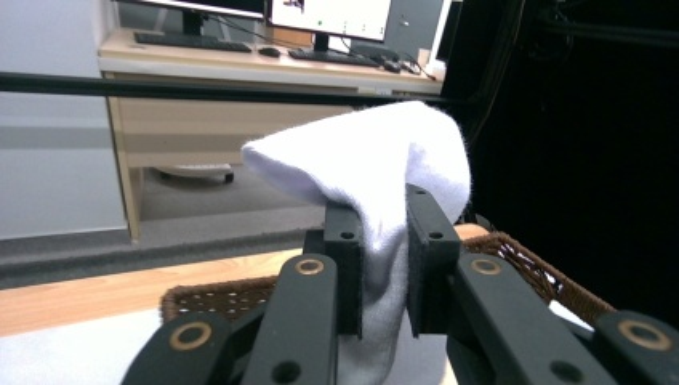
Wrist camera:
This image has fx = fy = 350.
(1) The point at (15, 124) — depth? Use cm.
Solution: Around 109.0 centimeters
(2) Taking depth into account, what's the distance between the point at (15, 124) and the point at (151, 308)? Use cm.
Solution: Around 110.7 centimeters
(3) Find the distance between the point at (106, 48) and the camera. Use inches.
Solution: Around 43.9 inches
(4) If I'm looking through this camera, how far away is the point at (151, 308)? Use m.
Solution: Around 0.412 meters
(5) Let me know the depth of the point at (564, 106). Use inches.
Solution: Around 52.9 inches
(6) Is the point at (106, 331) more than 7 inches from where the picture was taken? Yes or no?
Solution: Yes
